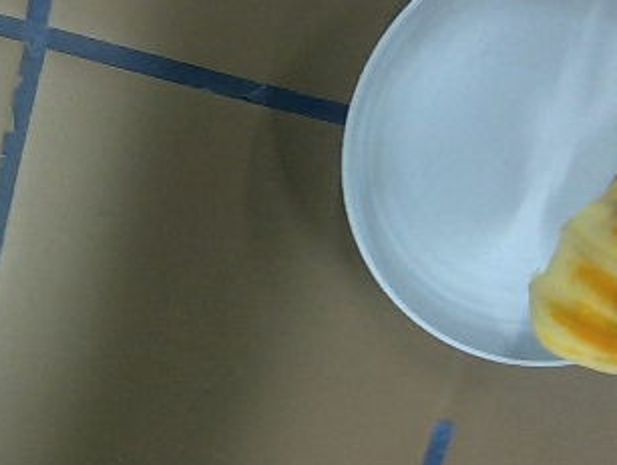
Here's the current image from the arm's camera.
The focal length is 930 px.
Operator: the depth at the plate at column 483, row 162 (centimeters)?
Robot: 46.1 centimetres
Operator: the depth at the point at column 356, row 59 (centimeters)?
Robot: 44.7 centimetres
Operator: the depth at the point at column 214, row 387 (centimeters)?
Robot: 46.9 centimetres
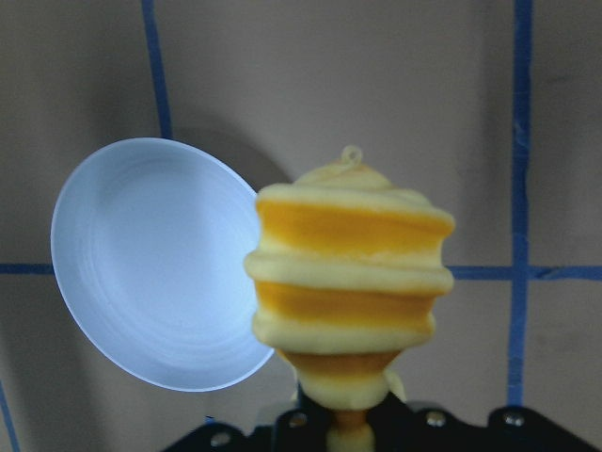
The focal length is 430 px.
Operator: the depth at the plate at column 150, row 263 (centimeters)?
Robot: 34.4 centimetres
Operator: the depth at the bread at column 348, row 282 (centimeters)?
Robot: 10.7 centimetres
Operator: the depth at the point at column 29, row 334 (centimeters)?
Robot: 39.8 centimetres
